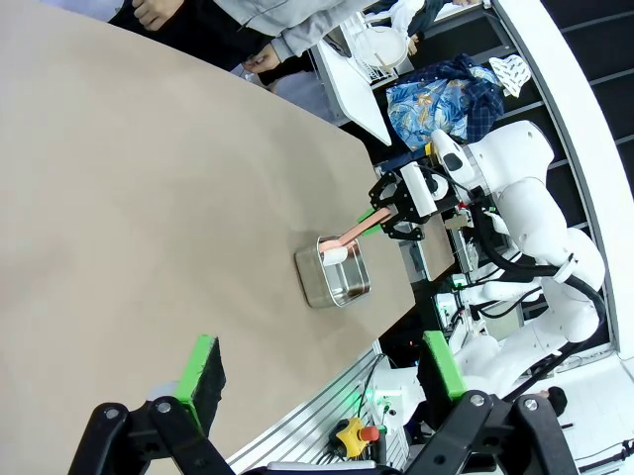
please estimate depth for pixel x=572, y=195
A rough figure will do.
From where the picture was taken, pixel x=572, y=195 is about 142 in away.

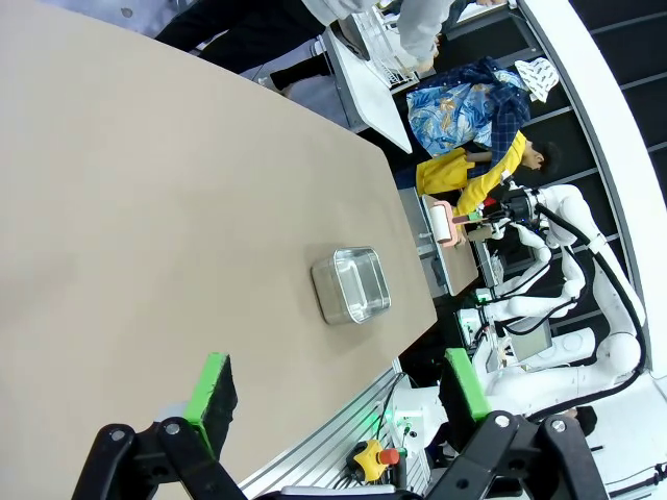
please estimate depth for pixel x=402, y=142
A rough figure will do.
From where the picture was taken, pixel x=402, y=142 is about 63 in away.

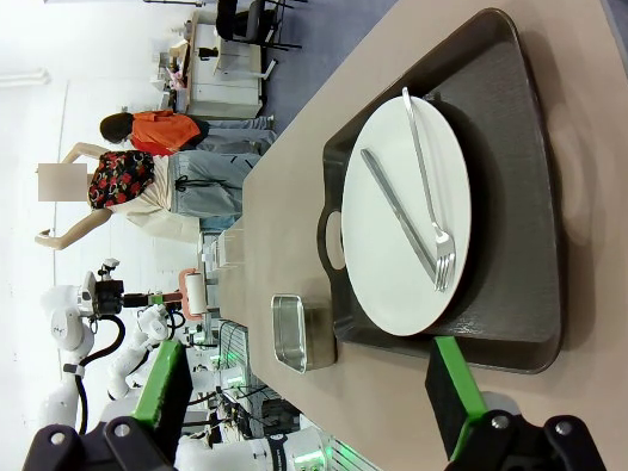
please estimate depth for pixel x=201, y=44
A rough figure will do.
From where the picture was taken, pixel x=201, y=44 is about 161 in away.

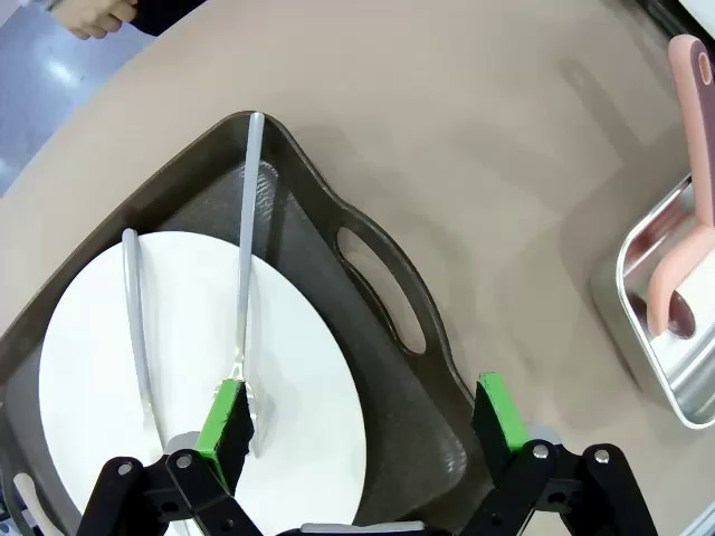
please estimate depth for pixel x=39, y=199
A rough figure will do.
From where the picture was taken, pixel x=39, y=199 is about 11 in away.

